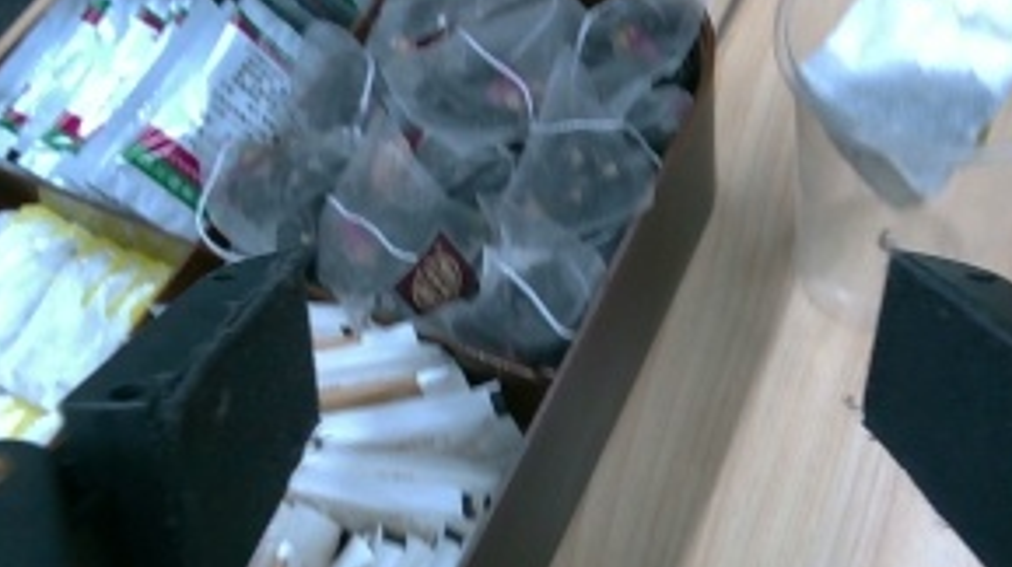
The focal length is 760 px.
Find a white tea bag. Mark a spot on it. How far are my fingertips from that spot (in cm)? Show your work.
Where the fingertips would meet: pixel (607, 329), depth ≈ 11.2 cm
White tea bag: pixel (922, 54), depth ≈ 16.5 cm
Forward = object depth - fingertip depth = 16.5 - 11.2 = 5.3 cm
Right of the fingertips ≈ 7.4 cm
Down from the fingertips ≈ -5.9 cm
Distance = sqrt(forward^2 + right^2 + down^2) = sqrt(5.3^2 + 7.4^2 + (-5.9)^2) = 10.8 cm
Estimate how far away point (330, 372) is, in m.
0.194
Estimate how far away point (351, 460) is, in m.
0.183
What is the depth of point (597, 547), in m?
0.211
